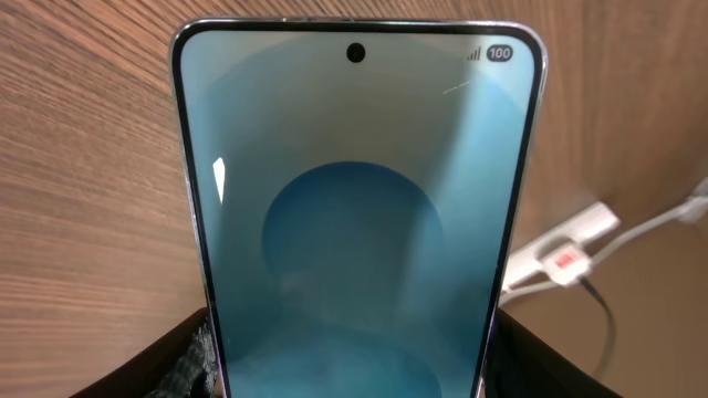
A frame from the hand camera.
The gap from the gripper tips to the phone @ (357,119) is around 2.2 in.
